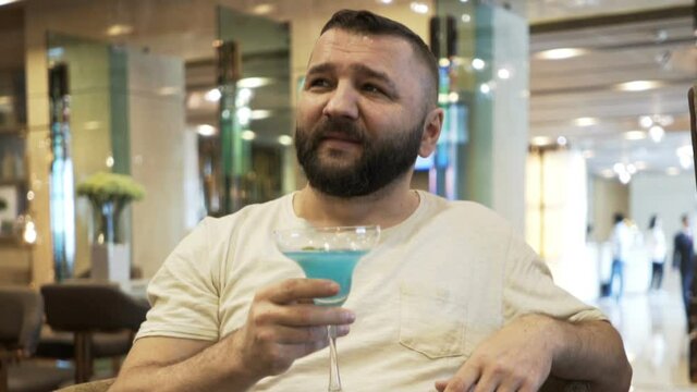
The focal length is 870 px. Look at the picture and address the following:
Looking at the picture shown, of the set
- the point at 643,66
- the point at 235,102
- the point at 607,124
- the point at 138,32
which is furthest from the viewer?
the point at 607,124

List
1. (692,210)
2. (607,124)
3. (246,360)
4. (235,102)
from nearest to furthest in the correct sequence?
(246,360) → (235,102) → (607,124) → (692,210)

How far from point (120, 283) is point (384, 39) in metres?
4.04

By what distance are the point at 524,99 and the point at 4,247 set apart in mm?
5658

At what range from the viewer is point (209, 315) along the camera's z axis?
5.53 feet

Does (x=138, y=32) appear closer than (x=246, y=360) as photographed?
No

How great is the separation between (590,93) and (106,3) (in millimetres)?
7639

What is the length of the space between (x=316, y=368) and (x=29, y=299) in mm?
2558

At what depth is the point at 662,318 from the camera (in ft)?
38.8

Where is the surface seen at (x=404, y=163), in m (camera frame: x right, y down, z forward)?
(0.11, -0.06, 1.75)

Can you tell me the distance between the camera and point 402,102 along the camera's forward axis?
1698 mm

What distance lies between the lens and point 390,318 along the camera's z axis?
1617 mm

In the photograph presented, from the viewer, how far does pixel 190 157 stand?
12.1 m

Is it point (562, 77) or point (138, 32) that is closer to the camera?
point (138, 32)

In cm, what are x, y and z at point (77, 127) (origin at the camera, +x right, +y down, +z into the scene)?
(-258, -65, 827)

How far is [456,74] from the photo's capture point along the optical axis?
21.9 feet

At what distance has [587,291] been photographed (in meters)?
17.2

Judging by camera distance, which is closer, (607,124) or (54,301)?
(54,301)

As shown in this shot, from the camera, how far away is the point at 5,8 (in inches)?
347

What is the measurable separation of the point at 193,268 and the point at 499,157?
607cm

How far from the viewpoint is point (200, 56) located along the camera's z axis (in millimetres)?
9555

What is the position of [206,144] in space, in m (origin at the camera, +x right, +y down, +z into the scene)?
(-2.55, -0.93, 15.60)

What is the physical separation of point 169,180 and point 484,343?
25.7ft
